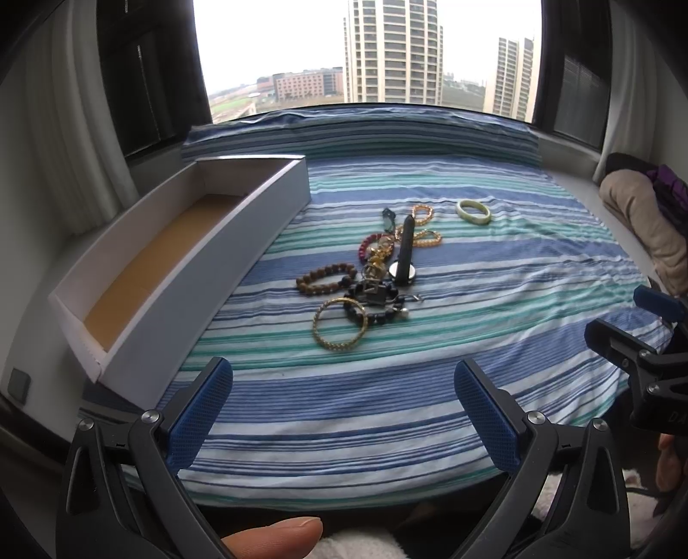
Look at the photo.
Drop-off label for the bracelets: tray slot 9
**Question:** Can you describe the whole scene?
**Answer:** A striped cloth covers a surface by a window, with a pile of bracelets and a watch in the middle and an open white box on the left. Black gripper jaws with blue pads reach in from the bottom, and tall buildings can be seen outside.

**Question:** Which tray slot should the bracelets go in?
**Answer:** The bracelets should go in tray slot 9.

**Question:** What is the true 3D distance from the surface at column 234, row 167 to the black watch at column 405, row 253? Report lengths in m. No need to be exact.
**Answer:** Approx. 0.41 m

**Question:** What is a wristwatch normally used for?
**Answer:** It is worn on the wrist to tell the time.

**Question:** please estimate depth for the surface at column 231, row 482
Report lengths in m. No need to be exact.
**Answer:** Approx. 0.19 m

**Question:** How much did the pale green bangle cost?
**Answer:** I can't tell from the photo.

**Question:** Distance, the point at column 494, row 275 to the long white box at column 241, row 241? Report lengths in m. No need to be exact.
**Answer:** Approx. 0.38 m

